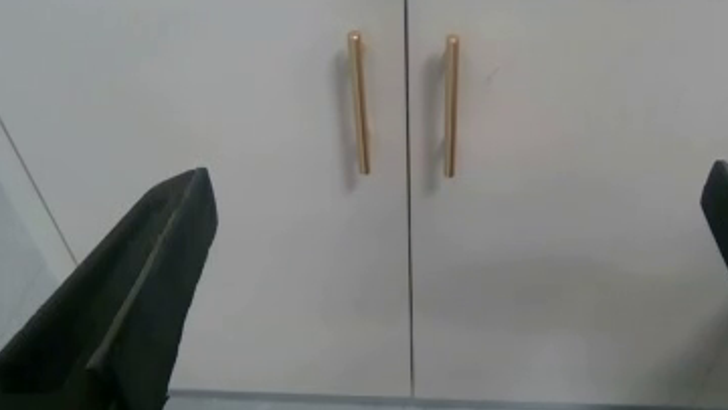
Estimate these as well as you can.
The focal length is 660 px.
which nearer pixel 367,330 vs pixel 694,116: pixel 694,116
the double cabinet doors at 619,150 depth from viewpoint: 0.65m
camera range to pixel 518,158: 0.67m
farthest of pixel 288,350 and pixel 17,301: pixel 288,350
